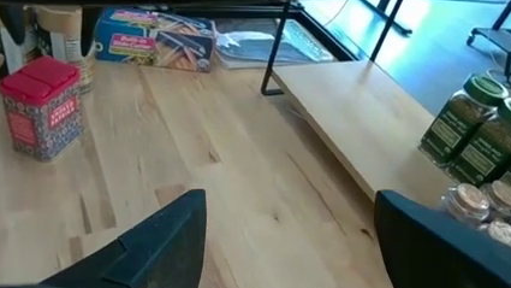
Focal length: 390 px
What length does the boxy red-lidded spice tin at (39,89) have, in centimetres?
9.7

What length does the green-lidded jar at (471,105) have, in centimetres?
11.1

Give the 3D distance separating the boxy red-lidded spice tin at (39,89) and the green-lidded jar at (471,105). I need it in centimetres.
44.3

Width of the green-lidded jar at (471,105) please. I need it in centimetres.
4.3

What distance separates the boxy red-lidded spice tin at (39,89) from the camera, in centimetres?
35.4

